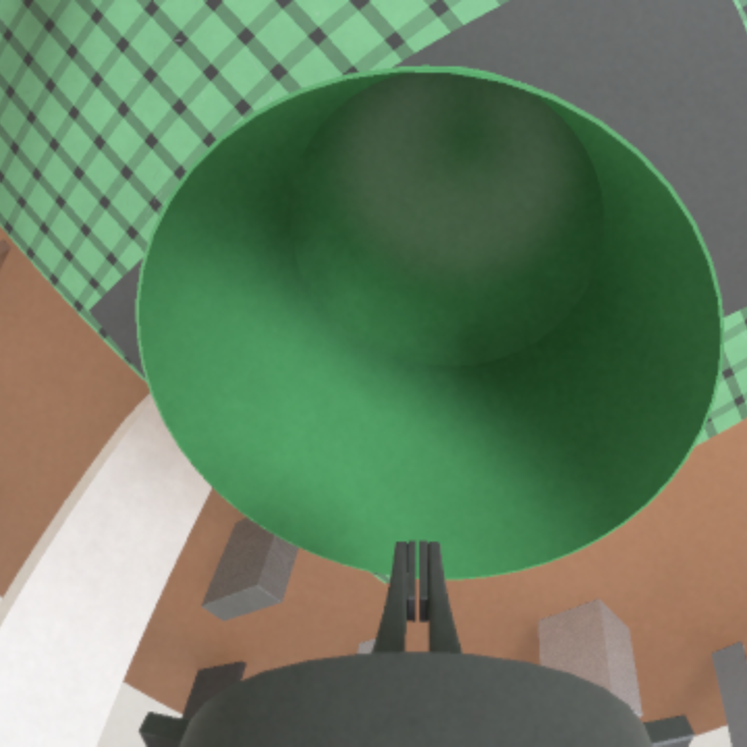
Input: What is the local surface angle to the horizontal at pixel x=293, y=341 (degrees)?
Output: about 90°
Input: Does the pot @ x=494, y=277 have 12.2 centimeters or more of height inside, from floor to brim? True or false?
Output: true
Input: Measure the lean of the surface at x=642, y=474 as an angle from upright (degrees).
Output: about 0°
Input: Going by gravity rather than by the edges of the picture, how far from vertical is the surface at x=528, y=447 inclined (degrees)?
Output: about 1°
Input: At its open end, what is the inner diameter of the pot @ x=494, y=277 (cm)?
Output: about 20.6 centimeters
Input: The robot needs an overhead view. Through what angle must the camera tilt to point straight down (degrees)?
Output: about 35°
